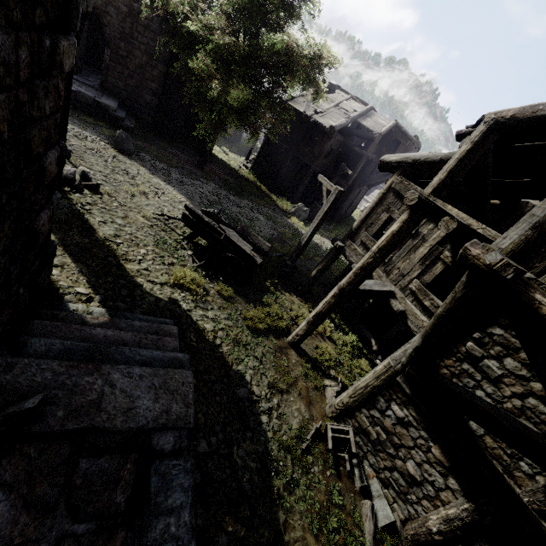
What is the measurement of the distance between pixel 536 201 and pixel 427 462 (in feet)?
32.4

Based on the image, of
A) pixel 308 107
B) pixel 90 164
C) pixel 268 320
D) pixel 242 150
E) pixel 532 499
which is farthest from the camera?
pixel 242 150

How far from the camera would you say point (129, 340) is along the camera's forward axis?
469 cm

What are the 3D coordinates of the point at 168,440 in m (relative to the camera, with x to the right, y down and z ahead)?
(-1.27, 2.03, 3.31)

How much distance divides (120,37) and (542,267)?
2261cm

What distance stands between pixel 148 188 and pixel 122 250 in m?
5.40

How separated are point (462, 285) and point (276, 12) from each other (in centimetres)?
1502

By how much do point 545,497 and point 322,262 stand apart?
26.4 ft

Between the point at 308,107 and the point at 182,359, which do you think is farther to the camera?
the point at 308,107

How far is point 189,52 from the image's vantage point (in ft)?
42.0

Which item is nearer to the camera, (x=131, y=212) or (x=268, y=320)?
(x=268, y=320)

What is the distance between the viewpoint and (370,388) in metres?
6.18

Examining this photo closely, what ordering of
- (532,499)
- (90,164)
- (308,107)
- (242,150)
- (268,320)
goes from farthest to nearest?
(242,150) → (308,107) → (90,164) → (268,320) → (532,499)

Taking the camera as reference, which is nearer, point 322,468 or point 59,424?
point 59,424

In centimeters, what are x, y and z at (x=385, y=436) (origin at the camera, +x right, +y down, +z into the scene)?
(243, 354, 591)

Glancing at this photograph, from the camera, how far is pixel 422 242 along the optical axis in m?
8.16

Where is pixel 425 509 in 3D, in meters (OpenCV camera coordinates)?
(2.93, 4.55, 5.25)

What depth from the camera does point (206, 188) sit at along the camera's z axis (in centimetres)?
1605

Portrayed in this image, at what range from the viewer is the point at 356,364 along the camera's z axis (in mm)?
9719

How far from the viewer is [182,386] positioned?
3.86 meters

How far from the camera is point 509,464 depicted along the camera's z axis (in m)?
4.44

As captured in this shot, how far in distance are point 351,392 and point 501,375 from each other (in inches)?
117

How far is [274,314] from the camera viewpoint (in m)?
8.88
